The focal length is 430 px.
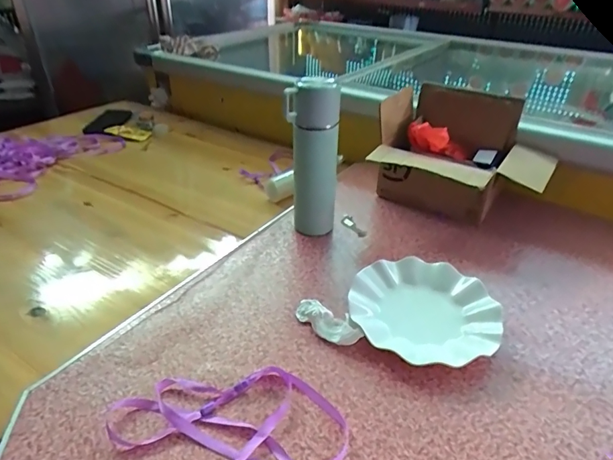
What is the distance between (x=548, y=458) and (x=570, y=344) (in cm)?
16.3

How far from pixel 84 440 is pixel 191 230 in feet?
1.42

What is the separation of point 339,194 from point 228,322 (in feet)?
1.24

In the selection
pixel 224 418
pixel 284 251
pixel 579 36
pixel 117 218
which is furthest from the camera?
pixel 579 36

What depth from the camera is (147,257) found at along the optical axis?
2.607 ft

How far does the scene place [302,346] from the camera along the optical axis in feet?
1.68

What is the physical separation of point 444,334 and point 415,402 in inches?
3.84

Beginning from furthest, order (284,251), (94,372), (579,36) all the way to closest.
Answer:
1. (579,36)
2. (284,251)
3. (94,372)

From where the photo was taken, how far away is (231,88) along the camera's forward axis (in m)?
1.19

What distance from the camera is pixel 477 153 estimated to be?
767 millimetres

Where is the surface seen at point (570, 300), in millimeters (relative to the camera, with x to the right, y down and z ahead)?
(355, 95, 578)

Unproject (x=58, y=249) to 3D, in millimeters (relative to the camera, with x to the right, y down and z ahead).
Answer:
(-422, 34, 730)

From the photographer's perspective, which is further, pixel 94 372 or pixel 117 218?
pixel 117 218

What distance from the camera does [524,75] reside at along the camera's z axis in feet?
5.72

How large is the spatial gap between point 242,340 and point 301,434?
139 mm

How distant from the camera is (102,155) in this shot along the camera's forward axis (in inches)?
40.59

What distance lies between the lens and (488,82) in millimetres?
1878

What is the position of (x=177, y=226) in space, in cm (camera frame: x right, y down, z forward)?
(-23.9, -0.7, 79.4)

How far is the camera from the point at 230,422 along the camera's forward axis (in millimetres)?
430

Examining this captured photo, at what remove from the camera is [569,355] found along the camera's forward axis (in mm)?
502

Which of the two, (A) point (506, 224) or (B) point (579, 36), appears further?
(B) point (579, 36)

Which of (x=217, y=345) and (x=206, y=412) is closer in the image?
(x=206, y=412)

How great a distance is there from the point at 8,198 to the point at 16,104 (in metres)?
1.63
